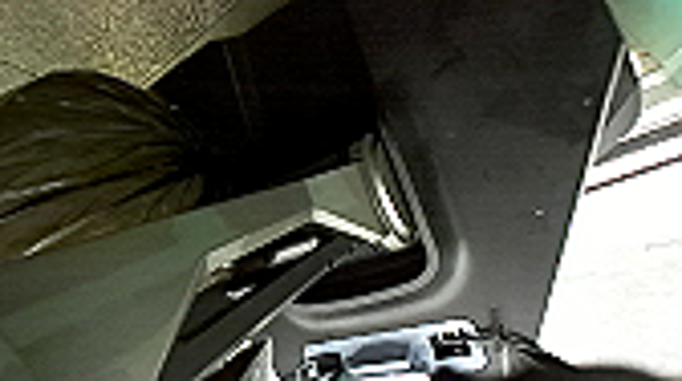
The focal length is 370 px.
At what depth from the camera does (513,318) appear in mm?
374

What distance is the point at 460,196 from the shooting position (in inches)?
15.09

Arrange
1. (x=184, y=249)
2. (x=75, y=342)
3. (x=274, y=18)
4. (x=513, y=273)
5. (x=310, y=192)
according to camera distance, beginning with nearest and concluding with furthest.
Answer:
1. (x=75, y=342)
2. (x=184, y=249)
3. (x=310, y=192)
4. (x=513, y=273)
5. (x=274, y=18)

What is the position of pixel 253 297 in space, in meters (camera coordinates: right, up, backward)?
(-0.049, -0.061, -0.209)

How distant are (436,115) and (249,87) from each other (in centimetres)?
26.8

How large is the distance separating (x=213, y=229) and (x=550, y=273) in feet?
1.065

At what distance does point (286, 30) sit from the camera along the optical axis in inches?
19.11

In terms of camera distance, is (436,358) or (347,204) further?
(436,358)

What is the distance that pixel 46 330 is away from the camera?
11.5cm

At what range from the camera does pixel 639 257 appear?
594 millimetres

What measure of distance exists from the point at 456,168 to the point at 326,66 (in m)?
0.200

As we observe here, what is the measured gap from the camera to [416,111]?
40.0cm

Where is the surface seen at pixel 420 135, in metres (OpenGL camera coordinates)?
(0.087, 0.060, -0.398)

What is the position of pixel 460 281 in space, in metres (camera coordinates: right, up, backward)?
(0.127, -0.097, -0.388)

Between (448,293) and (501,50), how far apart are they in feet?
0.842

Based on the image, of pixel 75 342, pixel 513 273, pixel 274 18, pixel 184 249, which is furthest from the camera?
pixel 274 18

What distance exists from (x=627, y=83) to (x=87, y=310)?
43.3 centimetres

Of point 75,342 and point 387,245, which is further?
point 387,245

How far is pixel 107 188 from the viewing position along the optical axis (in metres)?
0.268

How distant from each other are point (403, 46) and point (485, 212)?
20.0cm

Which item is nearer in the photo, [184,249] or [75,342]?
[75,342]

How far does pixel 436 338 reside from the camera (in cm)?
40.8

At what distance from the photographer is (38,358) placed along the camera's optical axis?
4.33 inches
